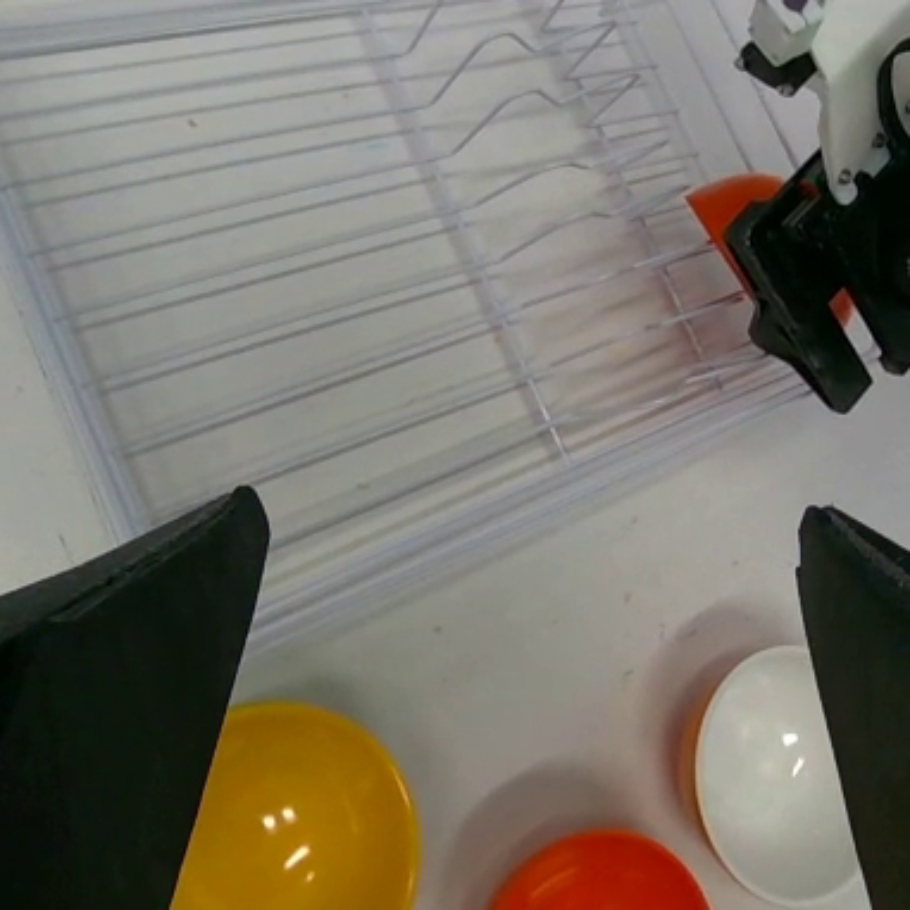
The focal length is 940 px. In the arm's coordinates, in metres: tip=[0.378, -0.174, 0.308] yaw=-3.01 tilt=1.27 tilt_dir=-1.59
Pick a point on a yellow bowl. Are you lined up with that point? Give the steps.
Yellow bowl: pixel (301, 863)
Going straight down, the gripper lands at: (251, 665)
Gap right in the image ≈ 0.025 m
Gap up in the image ≈ -0.076 m
Image right, in the arm's axes = (cos(yaw), sin(yaw)) = (cos(-3.01), sin(-3.01)) = (-0.991, -0.131)
Image up, in the arm's axes = (-sin(yaw), cos(yaw)) = (0.131, -0.991)
Move = gap right × image right + gap up × image up = 0.025 × (-0.991, -0.131) + (-0.076) × (0.131, -0.991) = (-0.035, 0.072) m
Goal = tip + move = (0.378, -0.174) + (-0.035, 0.072) = (0.343, -0.102) m
Distance to move = √((-0.035)² + 0.072²) = 0.080 m
Lined up (within 0.02 m)? 0.080 ≥ 0.02, so no
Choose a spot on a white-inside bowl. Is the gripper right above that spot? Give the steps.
White-inside bowl: pixel (768, 780)
Going straight down, the gripper lands at: (251, 665)
Gap right in the image ≈ 0.270 m
Gap up in the image ≈ -0.046 m
Image right, in the arm's axes = (cos(yaw), sin(yaw)) = (cos(-3.01), sin(-3.01)) = (-0.991, -0.131)
Image up, in the arm's axes = (-sin(yaw), cos(yaw)) = (0.131, -0.991)
Move = gap right × image right + gap up × image up = 0.270 × (-0.991, -0.131) + (-0.046) × (0.131, -0.991) = (-0.274, 0.010) m
Goal = tip + move = (0.378, -0.174) + (-0.274, 0.010) = (0.104, -0.164) m
Distance to move = √((-0.274)² + 0.010²) = 0.274 m
Lined up (within 0.02 m)? 0.274 ≥ 0.02, so no
